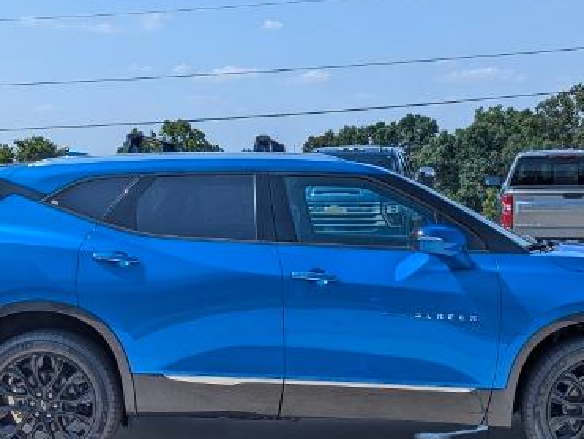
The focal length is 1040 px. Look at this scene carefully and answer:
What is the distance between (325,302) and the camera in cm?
531

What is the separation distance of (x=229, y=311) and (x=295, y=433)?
1347 mm

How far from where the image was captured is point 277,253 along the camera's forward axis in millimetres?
5423

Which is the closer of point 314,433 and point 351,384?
point 351,384

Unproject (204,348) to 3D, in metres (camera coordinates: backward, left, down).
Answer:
(-5.39, 0.46, 0.67)

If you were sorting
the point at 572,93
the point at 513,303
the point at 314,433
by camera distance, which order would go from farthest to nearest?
1. the point at 572,93
2. the point at 314,433
3. the point at 513,303

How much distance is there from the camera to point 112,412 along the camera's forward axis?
18.0ft

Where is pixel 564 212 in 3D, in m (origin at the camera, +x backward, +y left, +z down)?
(-12.88, -3.40, -0.09)

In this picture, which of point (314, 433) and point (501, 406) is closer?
point (501, 406)

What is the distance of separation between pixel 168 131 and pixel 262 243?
30869mm

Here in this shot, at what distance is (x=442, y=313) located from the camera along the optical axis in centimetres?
525

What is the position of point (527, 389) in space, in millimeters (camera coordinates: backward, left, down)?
(-5327, -1230, 884)

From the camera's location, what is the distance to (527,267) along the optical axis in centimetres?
531

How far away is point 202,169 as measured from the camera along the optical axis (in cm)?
566

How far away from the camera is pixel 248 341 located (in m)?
5.36

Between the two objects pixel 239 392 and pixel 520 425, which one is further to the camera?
pixel 520 425

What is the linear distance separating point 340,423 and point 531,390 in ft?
5.33

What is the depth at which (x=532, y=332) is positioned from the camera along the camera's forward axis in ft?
17.2

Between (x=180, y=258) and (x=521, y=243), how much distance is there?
71.3 inches

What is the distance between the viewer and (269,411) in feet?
17.8

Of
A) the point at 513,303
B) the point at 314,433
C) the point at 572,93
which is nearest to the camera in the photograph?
the point at 513,303

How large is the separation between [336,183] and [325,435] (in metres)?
1.67

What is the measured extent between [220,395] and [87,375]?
2.35 feet
